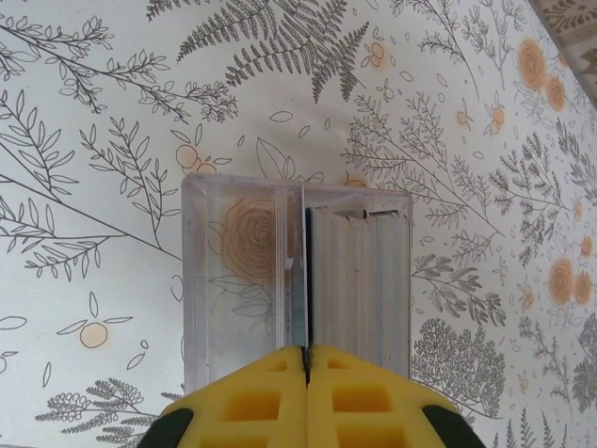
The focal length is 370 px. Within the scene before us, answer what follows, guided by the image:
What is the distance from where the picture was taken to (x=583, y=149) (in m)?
0.331

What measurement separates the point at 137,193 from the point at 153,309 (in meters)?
0.046

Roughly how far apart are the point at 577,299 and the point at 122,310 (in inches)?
14.59

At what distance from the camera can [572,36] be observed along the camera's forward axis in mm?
331

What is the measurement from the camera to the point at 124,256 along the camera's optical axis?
0.141 metres

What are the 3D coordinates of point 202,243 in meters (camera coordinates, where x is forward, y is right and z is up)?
(0.156, -0.041, -0.008)

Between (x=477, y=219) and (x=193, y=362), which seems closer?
(x=193, y=362)

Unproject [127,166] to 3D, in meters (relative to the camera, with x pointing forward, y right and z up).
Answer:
(0.142, -0.066, 0.022)

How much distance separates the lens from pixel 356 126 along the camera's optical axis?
19.8 cm

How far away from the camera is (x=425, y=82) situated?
0.739 ft

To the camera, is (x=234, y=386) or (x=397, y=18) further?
(x=397, y=18)

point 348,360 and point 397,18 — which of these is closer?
point 348,360

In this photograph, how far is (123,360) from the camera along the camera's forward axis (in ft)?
0.463

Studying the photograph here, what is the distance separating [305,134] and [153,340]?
115 mm

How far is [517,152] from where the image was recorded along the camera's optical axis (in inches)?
10.89

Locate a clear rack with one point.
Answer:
(237, 272)

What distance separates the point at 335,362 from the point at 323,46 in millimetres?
162

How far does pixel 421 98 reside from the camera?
0.223 metres
